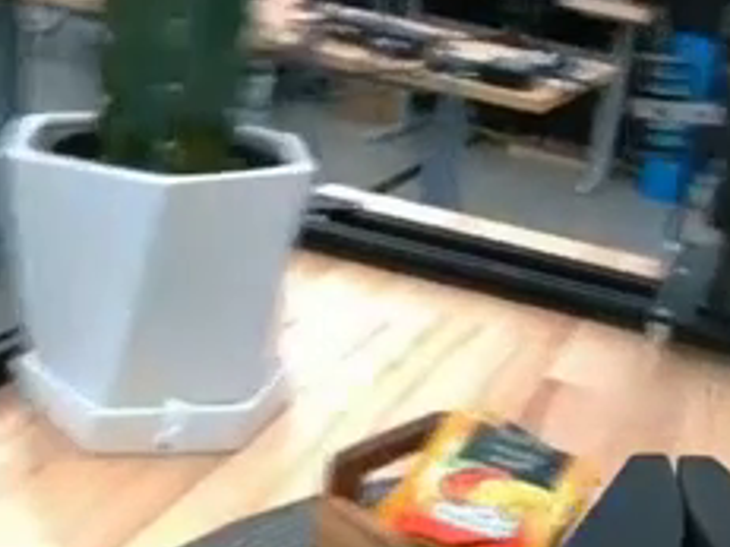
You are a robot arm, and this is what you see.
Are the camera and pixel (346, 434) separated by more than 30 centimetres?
yep

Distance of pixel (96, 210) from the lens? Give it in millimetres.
The z-distance from the camera to pixel (96, 210) is 474 millimetres.

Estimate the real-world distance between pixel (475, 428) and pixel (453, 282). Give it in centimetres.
The direct distance between pixel (475, 428) and pixel (453, 282) works out to 37 centimetres.

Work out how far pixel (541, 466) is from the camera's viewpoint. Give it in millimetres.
From the viewpoint of this photo, pixel (541, 466) is 406 millimetres away.

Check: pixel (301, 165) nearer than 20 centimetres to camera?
nope

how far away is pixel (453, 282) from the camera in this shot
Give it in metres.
The camera is separated from pixel (453, 282) by 0.79 metres.

